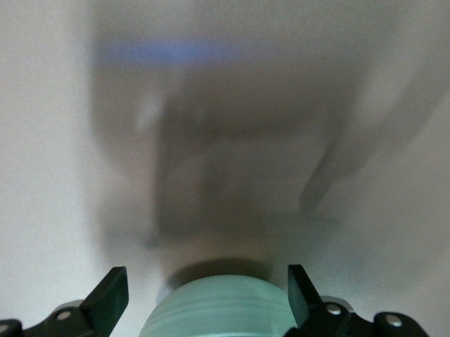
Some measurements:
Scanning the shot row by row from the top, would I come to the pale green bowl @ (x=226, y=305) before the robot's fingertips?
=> No.
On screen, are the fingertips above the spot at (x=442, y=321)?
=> Yes.
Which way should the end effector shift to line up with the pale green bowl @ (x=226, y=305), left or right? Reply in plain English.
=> From the hand's current position, the pale green bowl @ (x=226, y=305) is to the right.
